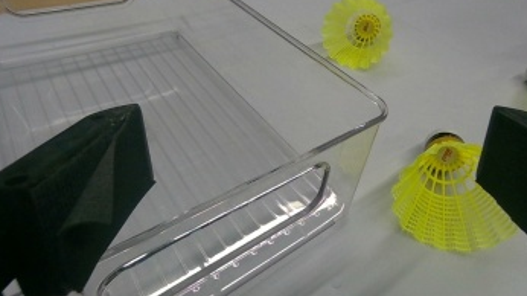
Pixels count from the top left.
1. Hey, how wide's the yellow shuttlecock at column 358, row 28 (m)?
about 0.061 m
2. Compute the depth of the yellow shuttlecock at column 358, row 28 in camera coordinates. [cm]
about 31.0 cm
